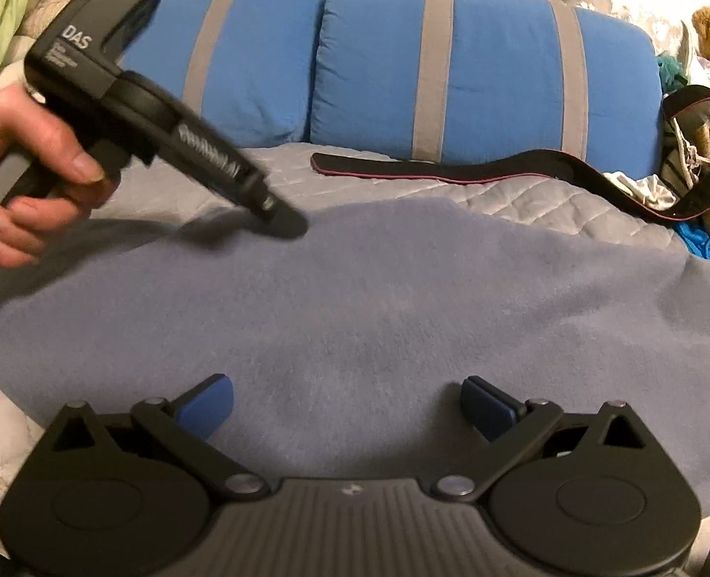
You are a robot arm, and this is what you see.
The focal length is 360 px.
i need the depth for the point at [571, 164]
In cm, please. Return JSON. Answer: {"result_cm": 41.5}
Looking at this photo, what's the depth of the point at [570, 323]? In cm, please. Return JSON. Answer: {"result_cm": 16.6}
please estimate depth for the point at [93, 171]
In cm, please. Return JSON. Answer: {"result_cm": 13.4}
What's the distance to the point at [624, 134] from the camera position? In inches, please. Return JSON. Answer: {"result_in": 15.5}
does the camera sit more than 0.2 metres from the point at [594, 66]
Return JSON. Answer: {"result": true}
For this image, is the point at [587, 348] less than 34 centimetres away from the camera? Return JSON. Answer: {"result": true}
